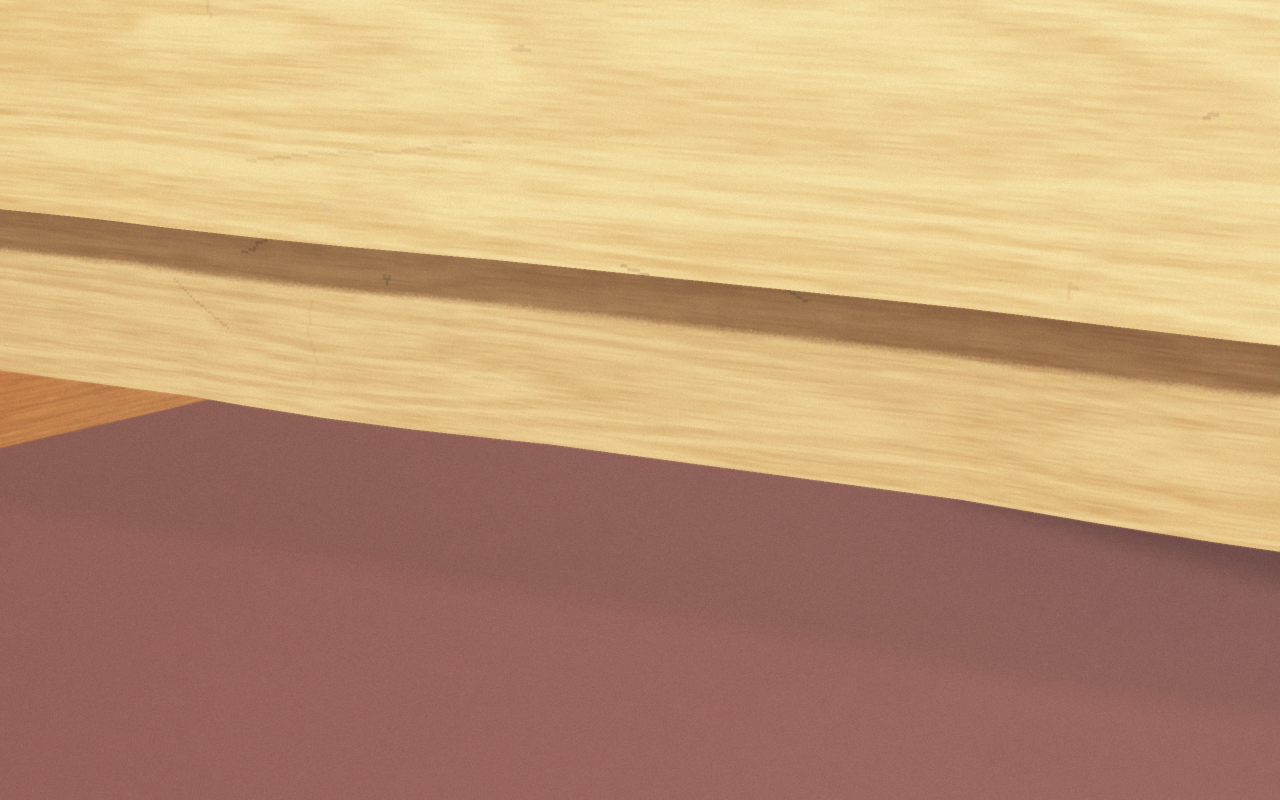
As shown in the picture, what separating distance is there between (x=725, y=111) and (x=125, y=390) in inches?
122.96

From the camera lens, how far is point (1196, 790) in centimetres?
37.0

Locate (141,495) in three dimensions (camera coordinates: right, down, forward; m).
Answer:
(-0.158, 0.030, 0.523)

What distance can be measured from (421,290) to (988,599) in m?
0.264

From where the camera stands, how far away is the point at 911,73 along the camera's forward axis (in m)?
0.199

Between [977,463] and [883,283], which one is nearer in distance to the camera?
[883,283]

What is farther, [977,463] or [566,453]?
[566,453]

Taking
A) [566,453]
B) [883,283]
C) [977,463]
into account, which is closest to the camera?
[883,283]

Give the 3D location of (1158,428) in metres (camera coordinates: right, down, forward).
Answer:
(0.069, 0.004, 0.218)

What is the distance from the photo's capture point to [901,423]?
0.760ft

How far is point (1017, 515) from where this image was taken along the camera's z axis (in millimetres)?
527

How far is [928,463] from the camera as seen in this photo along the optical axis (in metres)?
0.232

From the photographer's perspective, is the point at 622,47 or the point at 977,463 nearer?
the point at 622,47

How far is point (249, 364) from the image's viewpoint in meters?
0.261

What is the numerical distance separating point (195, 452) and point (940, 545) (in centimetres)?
25.1

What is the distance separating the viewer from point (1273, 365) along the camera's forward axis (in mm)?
211

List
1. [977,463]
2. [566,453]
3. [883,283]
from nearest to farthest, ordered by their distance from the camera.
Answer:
1. [883,283]
2. [977,463]
3. [566,453]

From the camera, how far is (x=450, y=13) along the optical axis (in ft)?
0.704

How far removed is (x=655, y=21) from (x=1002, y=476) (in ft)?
0.258

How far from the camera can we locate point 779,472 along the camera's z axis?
0.787 feet

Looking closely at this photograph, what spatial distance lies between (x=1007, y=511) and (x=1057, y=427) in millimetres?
314

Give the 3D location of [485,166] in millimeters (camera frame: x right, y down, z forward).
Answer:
(-20, -31, 219)
